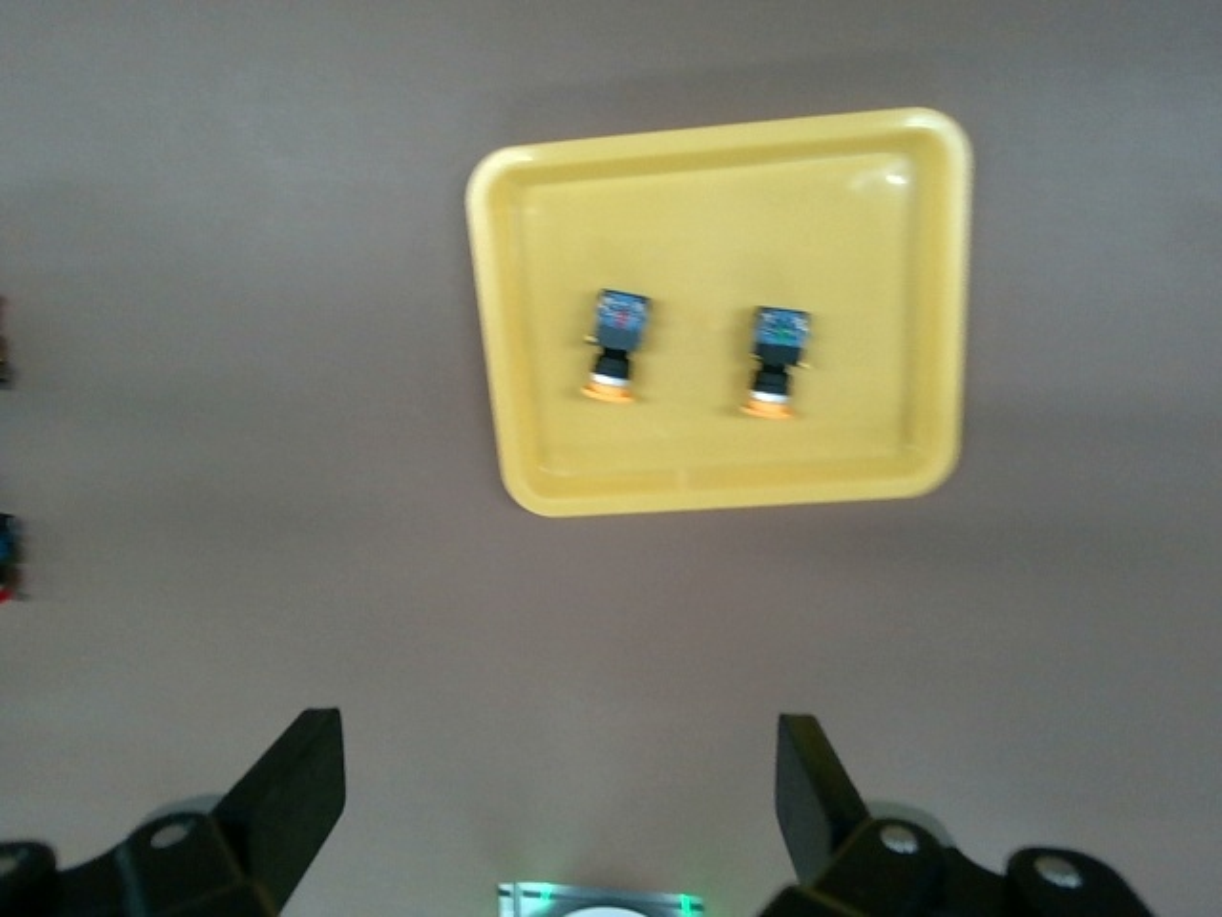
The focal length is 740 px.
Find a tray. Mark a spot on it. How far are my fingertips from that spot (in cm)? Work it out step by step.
Where the fingertips would meet: at (567, 730), depth: about 16.4 cm
Tray: at (917, 459), depth: about 54.6 cm
Forward = object depth - fingertip depth = 54.6 - 16.4 = 38.2 cm
Right of the fingertips: about 23.4 cm
Down from the fingertips: about -6.1 cm
Total distance = sqrt(forward^2 + right^2 + down^2) = sqrt(38.2^2 + 23.4^2 + (-6.1)^2) = 45.2 cm
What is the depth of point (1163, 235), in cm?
50.6
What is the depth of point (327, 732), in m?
0.14
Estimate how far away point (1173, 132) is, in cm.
48.8
